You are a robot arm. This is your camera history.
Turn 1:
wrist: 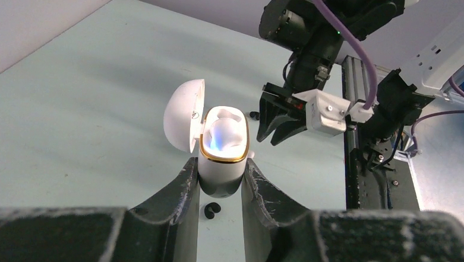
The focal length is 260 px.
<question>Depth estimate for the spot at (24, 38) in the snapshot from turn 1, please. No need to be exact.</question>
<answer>It's roughly 525 millimeters from the lens.</answer>
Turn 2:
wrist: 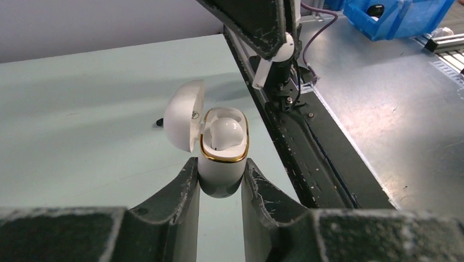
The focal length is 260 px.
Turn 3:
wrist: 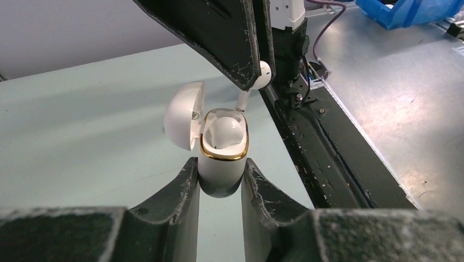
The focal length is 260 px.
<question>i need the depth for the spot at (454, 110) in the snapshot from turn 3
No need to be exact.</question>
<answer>Somewhere near 502 millimeters.</answer>
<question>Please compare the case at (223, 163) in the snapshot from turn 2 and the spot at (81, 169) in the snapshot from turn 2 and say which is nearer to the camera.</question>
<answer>It's the case at (223, 163) in the snapshot from turn 2.</answer>
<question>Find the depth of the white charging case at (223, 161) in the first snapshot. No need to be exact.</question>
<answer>Looks like 110 millimeters.</answer>
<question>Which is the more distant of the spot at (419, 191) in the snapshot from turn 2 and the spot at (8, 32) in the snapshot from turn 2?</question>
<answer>Farther: the spot at (8, 32) in the snapshot from turn 2</answer>
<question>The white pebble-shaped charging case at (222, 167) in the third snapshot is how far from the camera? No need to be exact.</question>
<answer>Looks like 109 millimeters.</answer>
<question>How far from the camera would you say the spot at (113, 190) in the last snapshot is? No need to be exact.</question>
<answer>About 443 millimeters from the camera.</answer>
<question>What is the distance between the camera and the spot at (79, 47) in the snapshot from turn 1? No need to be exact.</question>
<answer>Close to 587 millimeters.</answer>
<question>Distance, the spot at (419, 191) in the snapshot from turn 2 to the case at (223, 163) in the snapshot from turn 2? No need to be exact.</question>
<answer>Somewhere around 457 millimeters.</answer>
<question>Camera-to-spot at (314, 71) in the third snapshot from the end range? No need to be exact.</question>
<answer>It's roughly 356 millimeters from the lens.</answer>
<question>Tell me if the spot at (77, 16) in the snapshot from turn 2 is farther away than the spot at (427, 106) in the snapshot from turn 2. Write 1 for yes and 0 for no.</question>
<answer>1</answer>
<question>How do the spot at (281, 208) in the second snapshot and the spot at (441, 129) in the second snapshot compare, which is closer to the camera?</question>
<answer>the spot at (281, 208) in the second snapshot</answer>
